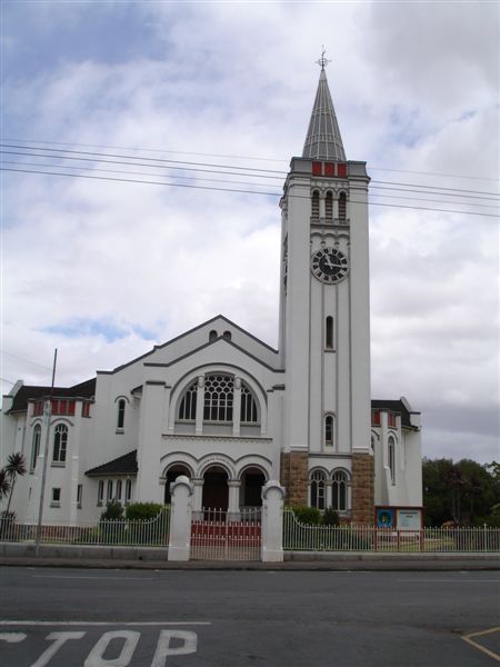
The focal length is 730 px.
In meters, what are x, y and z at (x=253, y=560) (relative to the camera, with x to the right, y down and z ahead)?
(0.13, 7.87, 25.20)

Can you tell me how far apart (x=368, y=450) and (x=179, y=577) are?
20398 millimetres

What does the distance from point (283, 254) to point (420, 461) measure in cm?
1757

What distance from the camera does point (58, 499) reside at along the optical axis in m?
41.5

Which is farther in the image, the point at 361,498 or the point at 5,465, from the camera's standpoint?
the point at 5,465

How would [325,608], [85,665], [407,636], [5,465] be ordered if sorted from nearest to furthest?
[85,665]
[407,636]
[325,608]
[5,465]

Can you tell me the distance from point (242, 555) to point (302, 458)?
12425mm

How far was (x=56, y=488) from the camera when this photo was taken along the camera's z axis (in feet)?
137

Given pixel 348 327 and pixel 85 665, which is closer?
pixel 85 665

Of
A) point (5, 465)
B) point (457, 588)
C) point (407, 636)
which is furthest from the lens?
point (5, 465)

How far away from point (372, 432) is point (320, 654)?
3535cm

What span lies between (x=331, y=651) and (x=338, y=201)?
3412 centimetres

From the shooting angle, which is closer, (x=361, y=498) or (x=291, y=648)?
(x=291, y=648)

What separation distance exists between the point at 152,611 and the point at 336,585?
653 centimetres

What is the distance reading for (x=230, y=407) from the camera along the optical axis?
39688 mm

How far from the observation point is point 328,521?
33.6m

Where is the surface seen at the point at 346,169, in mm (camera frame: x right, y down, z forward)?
(5555, -9472, 42062)

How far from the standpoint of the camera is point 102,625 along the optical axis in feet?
37.6

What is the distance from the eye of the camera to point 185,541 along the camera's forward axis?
2484cm

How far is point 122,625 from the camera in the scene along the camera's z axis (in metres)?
11.5

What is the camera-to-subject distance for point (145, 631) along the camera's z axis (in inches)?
432

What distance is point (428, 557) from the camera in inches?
1013

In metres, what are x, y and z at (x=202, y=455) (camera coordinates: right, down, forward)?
(-2.48, 6.39, 38.25)
